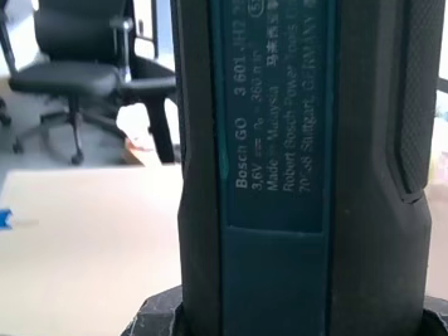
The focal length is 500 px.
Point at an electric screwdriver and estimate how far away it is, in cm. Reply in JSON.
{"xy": [306, 220], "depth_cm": 6.4}
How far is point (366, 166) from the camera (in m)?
0.062
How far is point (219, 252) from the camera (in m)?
0.069
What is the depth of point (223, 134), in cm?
6.4
